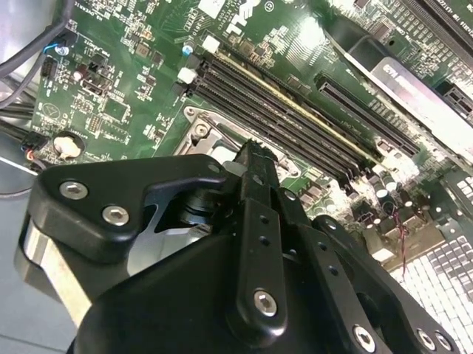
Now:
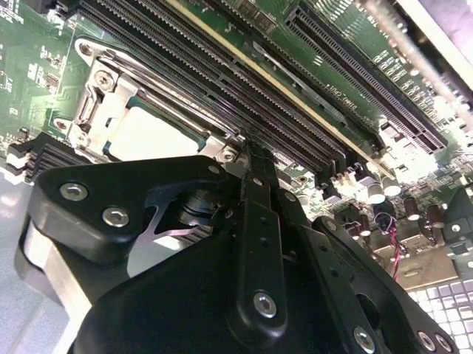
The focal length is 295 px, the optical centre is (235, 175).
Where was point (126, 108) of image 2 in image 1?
[212, 148]
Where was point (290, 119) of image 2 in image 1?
[320, 144]
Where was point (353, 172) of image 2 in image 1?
[364, 174]
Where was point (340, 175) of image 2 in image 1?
[356, 178]
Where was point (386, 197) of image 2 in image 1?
[388, 192]
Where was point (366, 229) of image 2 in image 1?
[377, 218]
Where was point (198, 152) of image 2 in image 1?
hidden
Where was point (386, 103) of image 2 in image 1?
[379, 128]
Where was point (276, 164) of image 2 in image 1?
[310, 176]
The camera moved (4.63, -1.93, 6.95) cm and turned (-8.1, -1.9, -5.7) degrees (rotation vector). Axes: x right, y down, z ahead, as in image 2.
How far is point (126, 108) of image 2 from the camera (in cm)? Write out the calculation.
Match in image 1: (212, 148)
Lens distortion: small
With the camera's turn undone = (212, 148) rotated by (8.1, 1.9, 5.7) degrees = (226, 104)
Disparity in x = 226 − 126 = 100 px
Pixels from centre = 226 − 235 = -9 px
Depth = (focal length × move right − pixels from centre × move ahead) / disparity = (295 × 4.63 − (-9) × 6.95) / 100 = (1365.85 − (-62.55)) / 100 = 1428.4 / 100 = 14.3 cm
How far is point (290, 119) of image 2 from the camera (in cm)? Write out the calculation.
Match in image 1: (320, 144)
Lens distortion: small
With the camera's turn undone = (320, 144) rotated by (8.1, 1.9, 5.7) degrees = (338, 110)
Disparity in x = 338 − 290 = 48 px
Pixels from centre = 338 − 235 = 103 px
Depth = (focal length × move right − pixels from centre × move ahead) / disparity = (295 × 4.63 − 103 × 6.95) / 48 = (1365.85 − 715.85) / 48 = 650 / 48 = 13.5 cm
